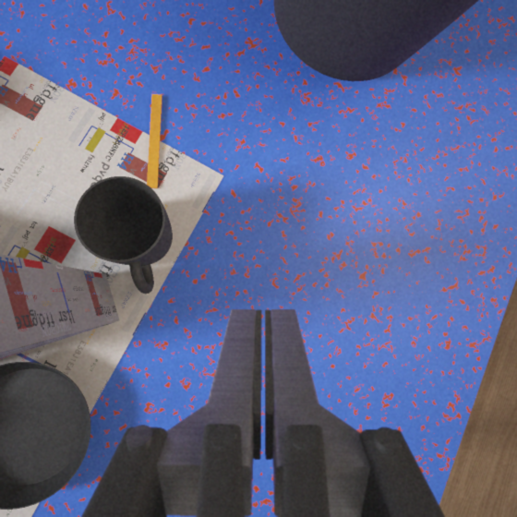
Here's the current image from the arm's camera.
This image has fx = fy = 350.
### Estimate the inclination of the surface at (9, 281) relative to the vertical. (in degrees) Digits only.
0

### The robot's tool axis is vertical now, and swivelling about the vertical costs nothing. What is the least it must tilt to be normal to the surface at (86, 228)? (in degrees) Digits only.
88

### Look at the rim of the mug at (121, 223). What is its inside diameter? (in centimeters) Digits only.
7.2

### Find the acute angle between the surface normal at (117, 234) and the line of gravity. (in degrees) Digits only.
2

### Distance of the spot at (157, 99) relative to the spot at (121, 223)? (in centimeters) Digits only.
15.3

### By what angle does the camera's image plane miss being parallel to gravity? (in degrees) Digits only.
81

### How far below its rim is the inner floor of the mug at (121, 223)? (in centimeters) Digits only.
8.7

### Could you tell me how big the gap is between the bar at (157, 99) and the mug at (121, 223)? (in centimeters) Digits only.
2.3

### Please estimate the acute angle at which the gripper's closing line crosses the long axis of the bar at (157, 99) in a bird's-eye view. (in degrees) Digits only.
89

